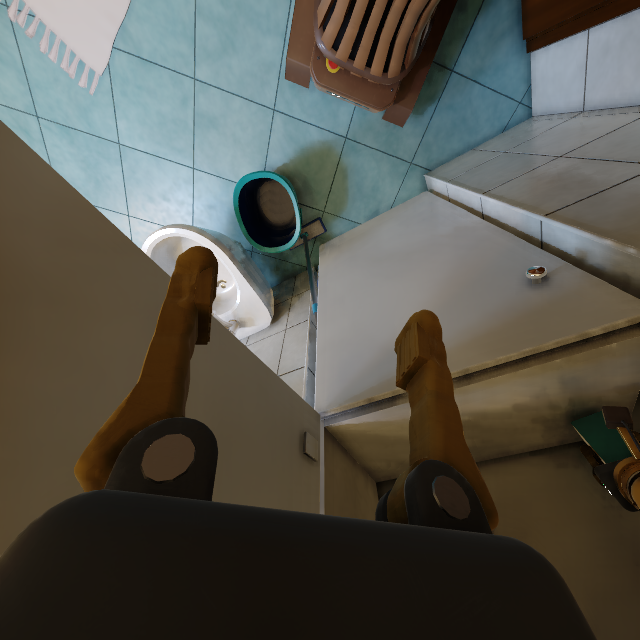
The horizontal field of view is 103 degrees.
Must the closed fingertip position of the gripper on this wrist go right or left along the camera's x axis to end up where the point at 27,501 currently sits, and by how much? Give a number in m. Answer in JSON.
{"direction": "left", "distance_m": 0.166}

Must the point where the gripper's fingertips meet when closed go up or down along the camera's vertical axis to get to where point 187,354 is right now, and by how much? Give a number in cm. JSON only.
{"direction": "down", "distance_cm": 2.0}

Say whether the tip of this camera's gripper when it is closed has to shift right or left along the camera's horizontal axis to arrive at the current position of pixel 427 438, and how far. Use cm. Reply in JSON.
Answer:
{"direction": "right", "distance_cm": 3.7}

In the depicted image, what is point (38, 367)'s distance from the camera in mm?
173

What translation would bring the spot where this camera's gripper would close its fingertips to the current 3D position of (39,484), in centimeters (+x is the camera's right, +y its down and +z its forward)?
(-16.6, 10.8, 1.5)

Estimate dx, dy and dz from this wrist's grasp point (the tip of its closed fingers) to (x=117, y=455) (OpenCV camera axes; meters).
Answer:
(-0.038, 0.037, -0.085)

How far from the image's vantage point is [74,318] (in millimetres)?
204

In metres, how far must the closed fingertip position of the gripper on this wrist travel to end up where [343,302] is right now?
0.616

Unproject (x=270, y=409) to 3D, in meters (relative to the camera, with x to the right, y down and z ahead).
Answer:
(-0.071, 0.129, 0.362)

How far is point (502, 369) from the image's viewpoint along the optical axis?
40.1cm

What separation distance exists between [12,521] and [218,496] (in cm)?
13.9

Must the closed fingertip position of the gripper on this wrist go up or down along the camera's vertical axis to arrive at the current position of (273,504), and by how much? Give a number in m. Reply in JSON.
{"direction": "down", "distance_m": 0.224}

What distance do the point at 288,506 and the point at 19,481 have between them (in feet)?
0.830

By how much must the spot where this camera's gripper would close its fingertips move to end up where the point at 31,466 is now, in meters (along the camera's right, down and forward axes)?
(-0.171, 0.098, 0.016)

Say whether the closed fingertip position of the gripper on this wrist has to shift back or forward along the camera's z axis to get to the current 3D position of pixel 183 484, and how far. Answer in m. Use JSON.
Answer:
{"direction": "back", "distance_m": 0.088}

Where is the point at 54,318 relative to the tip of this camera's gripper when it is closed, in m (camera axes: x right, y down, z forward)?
(-0.201, 0.008, 0.057)

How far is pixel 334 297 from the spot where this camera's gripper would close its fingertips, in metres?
0.663

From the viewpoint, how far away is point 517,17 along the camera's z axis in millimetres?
852

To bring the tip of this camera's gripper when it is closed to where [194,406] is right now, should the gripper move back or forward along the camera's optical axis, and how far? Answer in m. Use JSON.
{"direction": "forward", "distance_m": 0.126}
